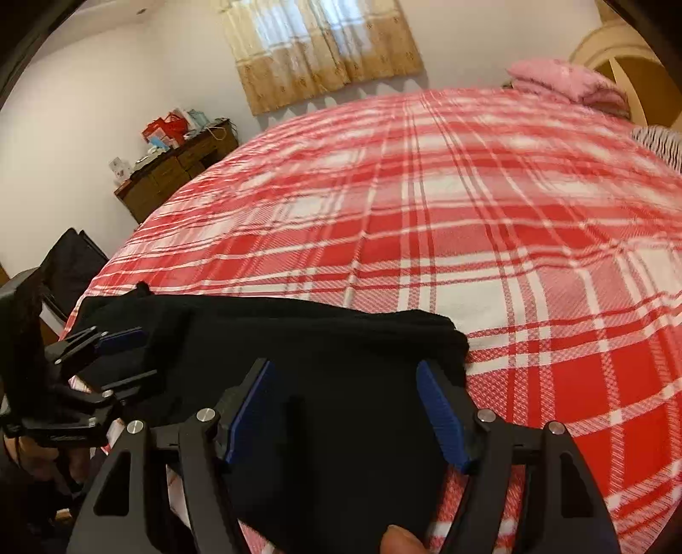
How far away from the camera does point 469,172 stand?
264 mm

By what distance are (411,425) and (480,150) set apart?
373mm

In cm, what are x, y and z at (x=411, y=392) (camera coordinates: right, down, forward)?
(3.3, 4.8, 11.9)

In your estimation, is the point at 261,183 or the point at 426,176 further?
the point at 261,183

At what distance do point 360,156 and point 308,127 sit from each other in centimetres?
56.0

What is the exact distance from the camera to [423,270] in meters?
0.177

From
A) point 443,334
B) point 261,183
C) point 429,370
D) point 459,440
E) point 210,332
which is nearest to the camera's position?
point 459,440

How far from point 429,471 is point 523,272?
5.21 inches

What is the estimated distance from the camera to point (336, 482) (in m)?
0.097

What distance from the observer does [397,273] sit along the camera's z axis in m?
0.184

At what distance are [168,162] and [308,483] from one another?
221.0 cm

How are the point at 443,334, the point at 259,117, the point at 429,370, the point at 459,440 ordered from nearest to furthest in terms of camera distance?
the point at 459,440
the point at 429,370
the point at 443,334
the point at 259,117

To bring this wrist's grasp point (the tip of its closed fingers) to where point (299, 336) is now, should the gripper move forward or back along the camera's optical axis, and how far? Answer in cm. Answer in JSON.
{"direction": "forward", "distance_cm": 2.5}

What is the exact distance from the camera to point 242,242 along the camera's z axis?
297mm

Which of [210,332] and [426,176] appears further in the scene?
[426,176]

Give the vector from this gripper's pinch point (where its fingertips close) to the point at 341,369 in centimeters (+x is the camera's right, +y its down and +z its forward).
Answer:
(-0.2, 0.4, 0.8)

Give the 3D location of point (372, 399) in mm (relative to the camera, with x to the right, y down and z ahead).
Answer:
(15, 52, 121)

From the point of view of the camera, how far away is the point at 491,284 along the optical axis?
0.148 metres

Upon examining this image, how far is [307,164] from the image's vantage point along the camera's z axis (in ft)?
1.449

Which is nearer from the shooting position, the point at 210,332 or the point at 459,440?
the point at 459,440

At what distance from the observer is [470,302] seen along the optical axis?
0.146m

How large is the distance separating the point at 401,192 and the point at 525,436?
0.260 meters

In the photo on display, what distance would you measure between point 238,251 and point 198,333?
12.8 centimetres

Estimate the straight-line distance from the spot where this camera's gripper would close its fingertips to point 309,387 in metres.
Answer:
0.025

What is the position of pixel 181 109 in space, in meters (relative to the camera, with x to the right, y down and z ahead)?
(-1.598, -1.820, 1.735)

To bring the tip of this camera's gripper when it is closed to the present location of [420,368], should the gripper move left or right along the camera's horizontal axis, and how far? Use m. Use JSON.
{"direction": "right", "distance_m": 0.033}

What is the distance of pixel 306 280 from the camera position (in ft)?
0.693
